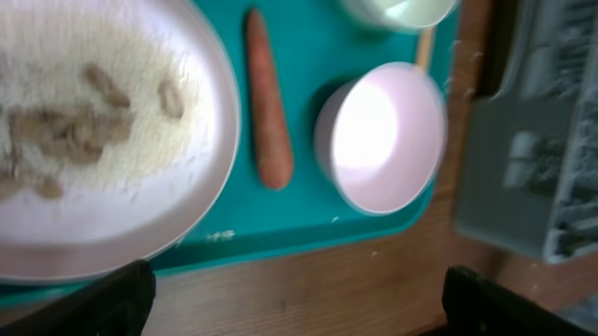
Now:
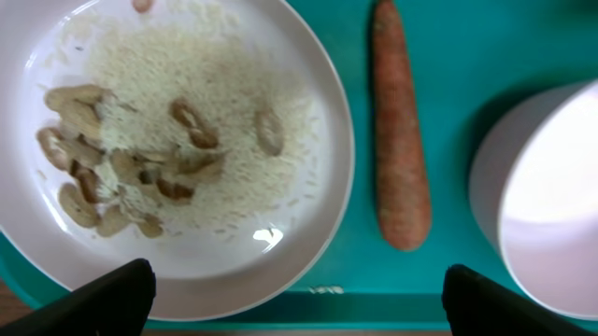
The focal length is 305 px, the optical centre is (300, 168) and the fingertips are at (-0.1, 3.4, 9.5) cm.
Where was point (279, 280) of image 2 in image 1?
[180, 228]
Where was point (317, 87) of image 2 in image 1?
[208, 66]
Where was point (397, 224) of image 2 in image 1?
[272, 167]
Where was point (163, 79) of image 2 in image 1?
[71, 45]
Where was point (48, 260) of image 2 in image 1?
out of view
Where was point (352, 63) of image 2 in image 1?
[233, 52]
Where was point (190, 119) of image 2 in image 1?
[102, 81]
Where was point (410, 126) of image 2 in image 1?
[276, 96]
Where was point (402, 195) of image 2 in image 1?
[274, 144]
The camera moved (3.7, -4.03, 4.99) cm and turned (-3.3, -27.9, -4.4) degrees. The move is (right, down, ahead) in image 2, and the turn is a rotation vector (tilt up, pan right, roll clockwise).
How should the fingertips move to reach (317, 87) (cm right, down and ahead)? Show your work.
Match in image 1: (208, 66)
Lens distortion: small
Without the rotation = (208, 66) rotated by (3.3, 27.9, 4.4) degrees = (368, 47)
Shift in x = 368 − 317 = 51 px
Pixels from centre = 368 − 300 = 68 px
Depth = (focal length × move right − pixels from centre × move ahead) / shift = (305 × 3.7 − 68 × 4.99) / 51 = (1128.5 − 339.32) / 51 = 789.18 / 51 = 15.5 cm
Right of the camera = (x − centre x) × depth / focal length = (317 − 300) × 15.5 / 305 = 0.9 cm
Down from the camera = (y − centre y) × depth / focal length = (87 − 168) × 15.5 / 305 = -4.1 cm
From the fingertips = (right, down, depth) − fingertips = (0.9, -4.1, 15.5) − (-0.1, 3.4, 9.5) = (1.0, -7.5, 6.0) cm
Would closing now pinch that exact spot? no
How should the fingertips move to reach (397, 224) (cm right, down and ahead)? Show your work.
Match in image 1: (272, 167)
Lens distortion: small
Without the rotation = (272, 167) rotated by (3.3, 27.9, 4.4) degrees = (428, 152)
Shift in y = 152 − 224 = -72 px
Pixels from centre = 152 − 168 = -16 px
Depth = (focal length × move down − pixels from centre × move ahead) / shift = (305 × (-4.03) − (-16) × 4.99) / (-72) = (-1229.15 − (-79.84)) / (-72) = -1149.31 / (-72) = 16.0 cm
Right of the camera = (x − centre x) × depth / focal length = (397 − 300) × 16.0 / 305 = 5.1 cm
Down from the camera = (y − centre y) × depth / focal length = (224 − 168) × 16.0 / 305 = 2.9 cm
From the fingertips = (right, down, depth) − fingertips = (5.1, 2.9, 16.0) − (-0.1, 3.4, 9.5) = (5.2, -0.5, 6.5) cm
Would closing now pinch that exact spot? no
